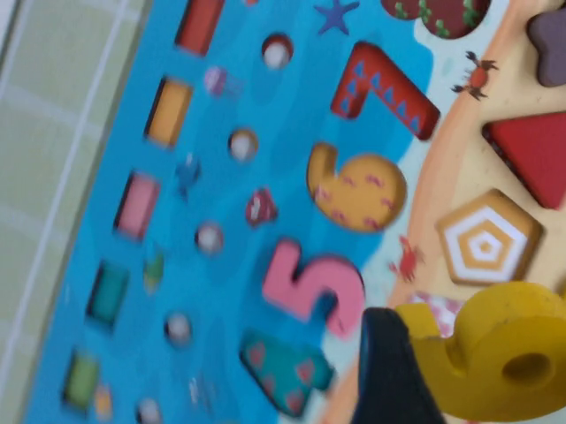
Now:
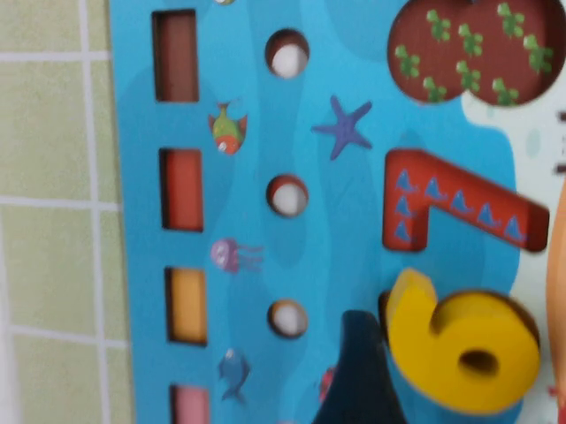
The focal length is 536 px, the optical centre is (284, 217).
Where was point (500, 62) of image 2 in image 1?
[447, 9]
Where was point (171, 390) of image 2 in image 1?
[130, 175]
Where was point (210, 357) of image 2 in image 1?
[172, 157]
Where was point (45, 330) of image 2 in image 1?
[37, 100]
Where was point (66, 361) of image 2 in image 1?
[47, 131]
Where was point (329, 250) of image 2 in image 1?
[292, 99]
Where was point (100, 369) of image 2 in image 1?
[74, 145]
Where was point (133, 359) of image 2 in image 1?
[111, 139]
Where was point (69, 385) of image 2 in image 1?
[42, 151]
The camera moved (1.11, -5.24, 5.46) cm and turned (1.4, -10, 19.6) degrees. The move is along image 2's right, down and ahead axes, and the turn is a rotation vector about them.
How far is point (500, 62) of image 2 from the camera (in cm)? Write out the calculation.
Same point in image 1: (447, 9)
Lens distortion: small
Without the rotation = (447, 9) rotated by (-1.4, 10, -19.6) degrees = (468, -49)
Parallax in y = -49 - 62 = -111 px
Pixels from centre = -49 - 217 = -266 px
Depth = (focal length × move down - pixels from centre × move ahead) / parallax = (536 × (-5.24) - (-266) × 5.46) / (-111) = (-2808.64 - (-1452.36)) / (-111) = -1356.28 / (-111) = 12.2 cm
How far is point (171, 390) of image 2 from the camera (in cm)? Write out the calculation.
Same point in image 1: (130, 175)
Lens distortion: small
Without the rotation = (130, 175) rotated by (-1.4, 10, -19.6) degrees = (223, 226)
Parallax in y = 226 - 390 = -164 px
Pixels from centre = 226 - 217 = 9 px
Depth = (focal length × move down - pixels from centre × move ahead) / parallax = (536 × (-5.24) - 9 × 5.46) / (-164) = (-2808.64 - 49.14) / (-164) = -2857.78 / (-164) = 17.4 cm
